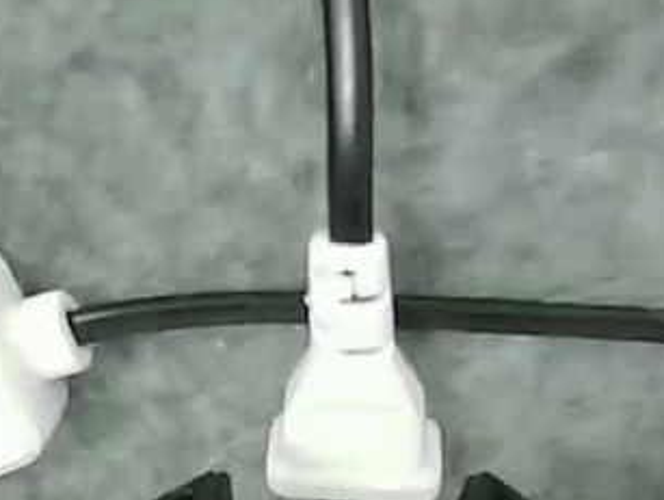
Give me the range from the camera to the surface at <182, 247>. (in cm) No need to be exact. Approx. 13 cm
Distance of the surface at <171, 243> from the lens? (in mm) Approx. 133 mm
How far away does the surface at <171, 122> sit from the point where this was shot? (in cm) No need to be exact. Approx. 13 cm
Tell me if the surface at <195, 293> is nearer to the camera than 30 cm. Yep
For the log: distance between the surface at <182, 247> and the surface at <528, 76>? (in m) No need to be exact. Approx. 0.05 m
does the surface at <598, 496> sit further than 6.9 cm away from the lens Yep
